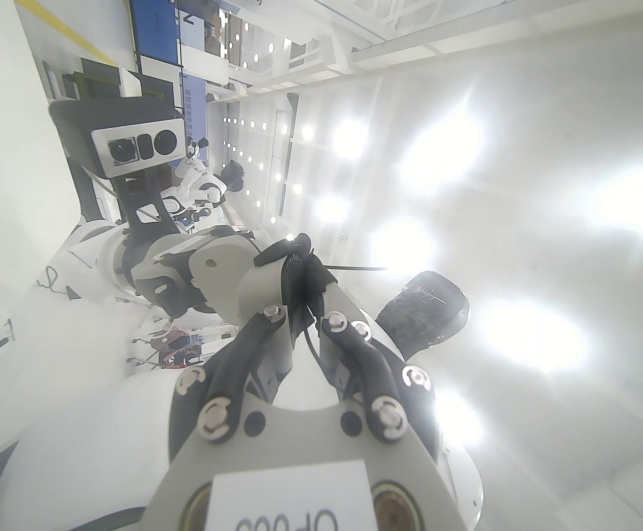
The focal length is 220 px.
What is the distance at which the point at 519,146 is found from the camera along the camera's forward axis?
2520mm

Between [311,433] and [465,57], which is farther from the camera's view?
[465,57]

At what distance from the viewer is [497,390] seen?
2.807 metres

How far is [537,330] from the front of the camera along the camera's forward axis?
248.6cm

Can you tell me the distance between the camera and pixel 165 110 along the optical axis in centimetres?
15.2

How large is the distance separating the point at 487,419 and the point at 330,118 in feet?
18.762

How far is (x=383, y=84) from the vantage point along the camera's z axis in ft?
12.519

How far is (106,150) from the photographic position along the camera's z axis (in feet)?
0.436

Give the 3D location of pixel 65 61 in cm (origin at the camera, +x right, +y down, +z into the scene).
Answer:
(-213.5, -176.7, 195.9)

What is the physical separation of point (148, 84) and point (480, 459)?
6.045 meters

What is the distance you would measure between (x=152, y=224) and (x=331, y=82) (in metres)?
5.811

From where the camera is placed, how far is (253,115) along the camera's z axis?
6750mm

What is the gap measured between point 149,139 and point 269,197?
279.85 inches

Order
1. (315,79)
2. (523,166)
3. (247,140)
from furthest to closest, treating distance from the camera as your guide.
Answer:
(247,140), (315,79), (523,166)

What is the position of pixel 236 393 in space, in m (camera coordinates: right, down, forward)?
(-0.022, 0.039, 0.067)

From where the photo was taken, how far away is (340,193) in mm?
4715

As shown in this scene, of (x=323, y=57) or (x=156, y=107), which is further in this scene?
(x=323, y=57)
